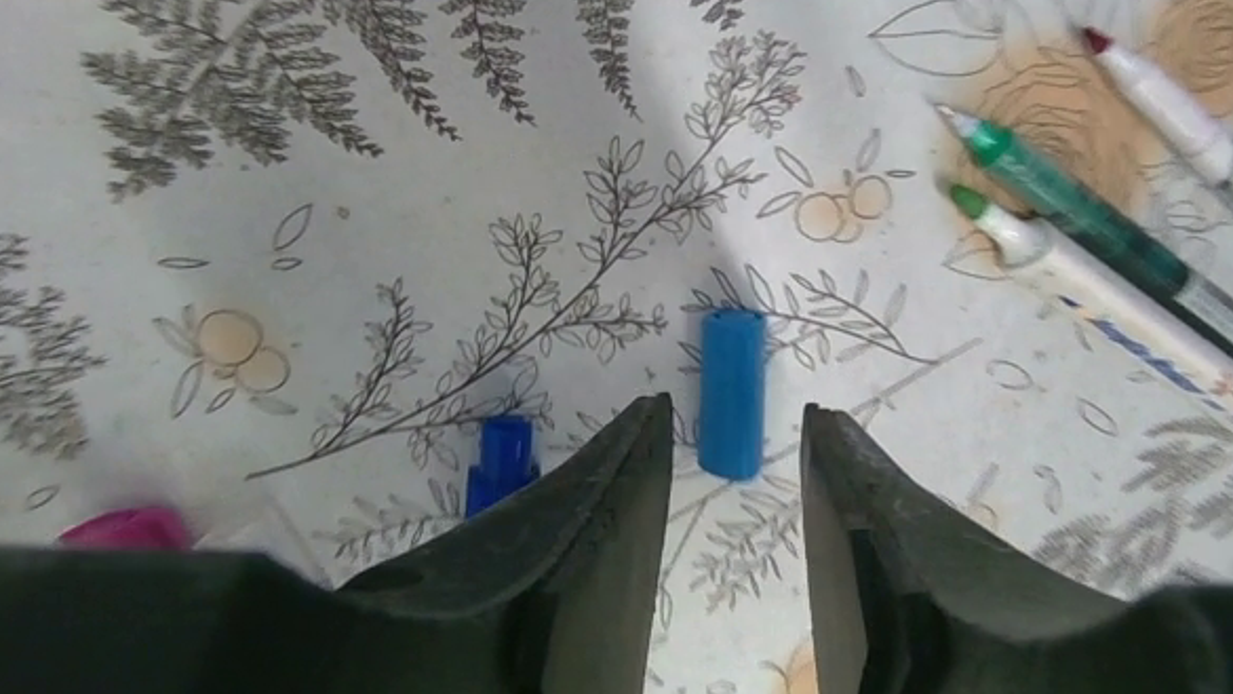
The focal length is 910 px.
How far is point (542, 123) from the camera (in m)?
0.155
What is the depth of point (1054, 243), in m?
0.172
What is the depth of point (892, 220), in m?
0.174
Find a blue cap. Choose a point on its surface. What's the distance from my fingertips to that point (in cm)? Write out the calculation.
Where the fingertips would meet: at (728, 430), depth ≈ 14.9 cm
Blue cap: at (734, 332), depth ≈ 16.5 cm
Forward = object depth - fingertip depth = 16.5 - 14.9 = 1.6 cm
Right of the fingertips ≈ 0.1 cm
Down from the fingertips ≈ -1.6 cm
Total distance = sqrt(forward^2 + right^2 + down^2) = sqrt(1.6^2 + 0.1^2 + (-1.6)^2) = 2.3 cm
